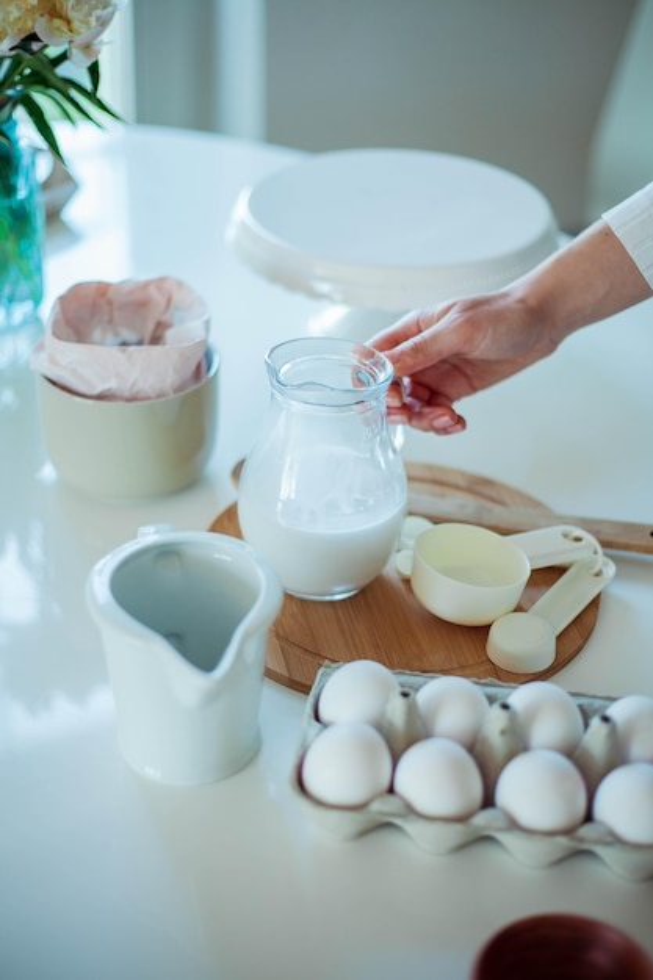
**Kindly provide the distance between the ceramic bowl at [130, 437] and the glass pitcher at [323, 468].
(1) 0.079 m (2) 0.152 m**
2

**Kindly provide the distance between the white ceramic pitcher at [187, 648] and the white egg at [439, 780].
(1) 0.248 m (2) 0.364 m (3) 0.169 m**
3

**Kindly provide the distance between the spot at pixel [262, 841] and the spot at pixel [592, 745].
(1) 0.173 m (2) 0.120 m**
1

